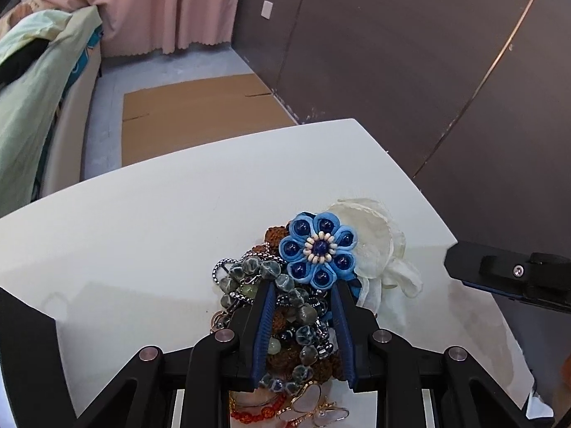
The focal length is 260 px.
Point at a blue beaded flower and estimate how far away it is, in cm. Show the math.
Pixel: (316, 250)
Edge pixels: (314, 287), (320, 214)
Span in pixels = √((320 - 314)² + (287 - 214)²) = 73 px
Actual span ≈ 3.5 cm
Distance from the camera = focal length · actual span / span in pixels = 260 · 3.5 / 73 = 12.5 cm
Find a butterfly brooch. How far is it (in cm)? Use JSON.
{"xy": [309, 411], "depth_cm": 10.2}
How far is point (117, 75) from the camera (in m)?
0.940
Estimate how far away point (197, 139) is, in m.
0.807
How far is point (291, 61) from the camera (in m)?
0.887
